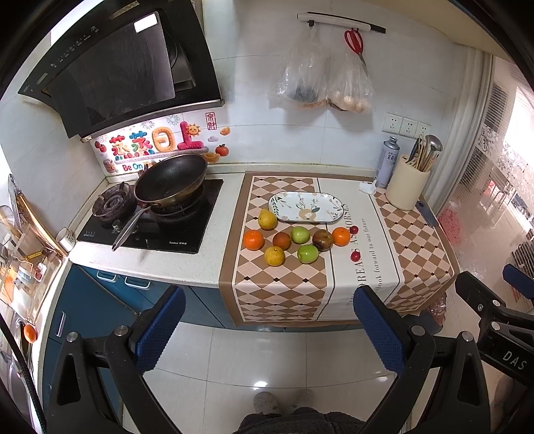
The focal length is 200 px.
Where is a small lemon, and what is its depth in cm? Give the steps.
Position in the image: (275, 256)
Opposite edges: (264, 256), (284, 256)
Apparent size = 284 - 264 = 20 px
Actual size ≈ 5.9 cm
Depth = focal length · actual size / apparent size = 200 · 5.9 / 20 = 59.0 cm
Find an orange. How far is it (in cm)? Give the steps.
Position in the image: (253, 238)
Opposite edges: (242, 240), (264, 240)
Apparent size = 264 - 242 = 22 px
Actual size ≈ 6.6 cm
Depth = focal length · actual size / apparent size = 200 · 6.6 / 22 = 60.0 cm
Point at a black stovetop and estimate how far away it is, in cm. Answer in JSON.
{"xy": [182, 237], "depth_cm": 67.5}
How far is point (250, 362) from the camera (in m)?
1.028
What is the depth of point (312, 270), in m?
0.583
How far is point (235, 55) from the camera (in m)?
0.541
